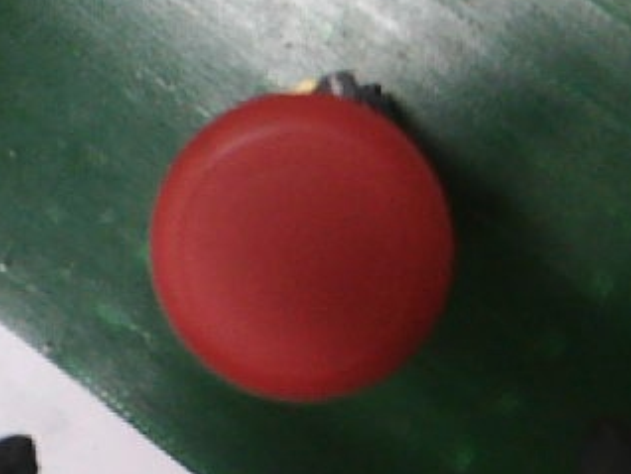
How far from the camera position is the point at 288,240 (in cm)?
12.2

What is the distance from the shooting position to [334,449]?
200 mm

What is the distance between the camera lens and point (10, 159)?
7.88 inches

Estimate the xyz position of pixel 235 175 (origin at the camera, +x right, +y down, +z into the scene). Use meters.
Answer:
(-0.010, -0.008, 0.122)

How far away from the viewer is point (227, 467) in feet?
0.666

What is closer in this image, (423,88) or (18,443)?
(18,443)

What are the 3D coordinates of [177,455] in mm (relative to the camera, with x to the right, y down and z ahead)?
(-29, 46, 204)

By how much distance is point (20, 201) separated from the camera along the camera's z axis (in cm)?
20.1

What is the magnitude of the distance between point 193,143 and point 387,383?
8.7 centimetres

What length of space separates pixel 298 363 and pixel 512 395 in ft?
0.273

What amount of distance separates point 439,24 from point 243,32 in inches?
1.50

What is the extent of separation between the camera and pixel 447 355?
195mm

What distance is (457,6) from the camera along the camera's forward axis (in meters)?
0.186

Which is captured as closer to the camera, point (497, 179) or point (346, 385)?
point (346, 385)

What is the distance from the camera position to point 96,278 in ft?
0.659

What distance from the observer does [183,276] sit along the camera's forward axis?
0.410 ft

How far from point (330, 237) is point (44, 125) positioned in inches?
3.86

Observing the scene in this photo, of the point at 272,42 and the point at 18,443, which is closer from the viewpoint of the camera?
the point at 18,443

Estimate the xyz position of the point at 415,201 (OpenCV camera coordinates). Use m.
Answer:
(0.013, -0.004, 0.123)

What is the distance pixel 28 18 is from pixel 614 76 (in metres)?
0.115

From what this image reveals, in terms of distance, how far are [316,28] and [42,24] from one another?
0.055 meters
